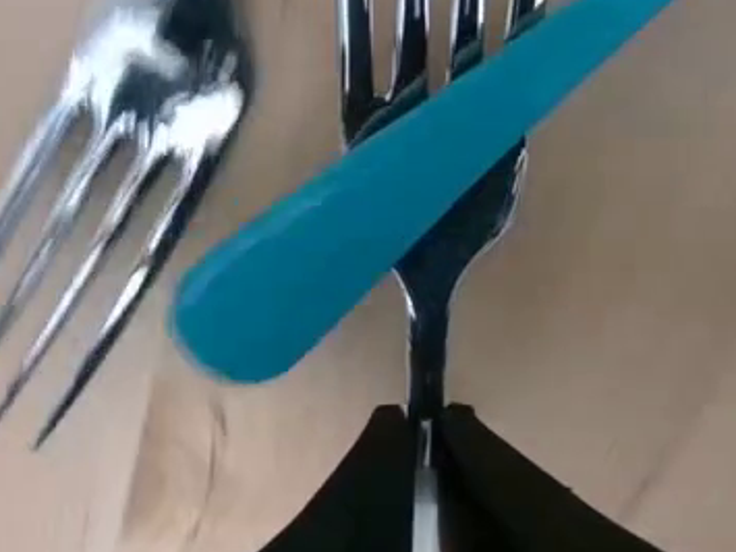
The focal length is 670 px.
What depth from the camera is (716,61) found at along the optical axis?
9.5cm

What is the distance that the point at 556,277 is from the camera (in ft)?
0.354

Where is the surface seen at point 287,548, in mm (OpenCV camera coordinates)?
(-7, 25, 61)

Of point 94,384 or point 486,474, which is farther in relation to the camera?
point 94,384

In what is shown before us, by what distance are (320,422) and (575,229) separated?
0.055 metres

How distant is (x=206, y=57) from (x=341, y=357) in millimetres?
52

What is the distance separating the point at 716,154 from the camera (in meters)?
0.100

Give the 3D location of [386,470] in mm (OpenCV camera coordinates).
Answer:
(2, 24, 80)

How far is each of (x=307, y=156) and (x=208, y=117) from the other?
0.016 meters

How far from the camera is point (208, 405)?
120 mm

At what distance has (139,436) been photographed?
0.124 meters

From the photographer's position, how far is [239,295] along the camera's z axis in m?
0.087

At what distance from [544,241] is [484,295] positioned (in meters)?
0.013

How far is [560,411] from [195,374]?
0.212 ft

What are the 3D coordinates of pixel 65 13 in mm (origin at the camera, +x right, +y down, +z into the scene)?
(-43, -37, 97)

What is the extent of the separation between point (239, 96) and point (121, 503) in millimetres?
83

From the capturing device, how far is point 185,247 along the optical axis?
0.357 ft

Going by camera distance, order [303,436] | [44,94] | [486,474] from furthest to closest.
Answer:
[303,436] > [44,94] > [486,474]

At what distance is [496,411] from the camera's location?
118 millimetres

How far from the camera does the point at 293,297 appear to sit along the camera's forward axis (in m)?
0.090

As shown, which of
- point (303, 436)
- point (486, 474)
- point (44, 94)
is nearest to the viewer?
point (486, 474)

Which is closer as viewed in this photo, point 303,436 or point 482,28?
point 482,28

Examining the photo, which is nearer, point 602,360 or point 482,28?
point 482,28
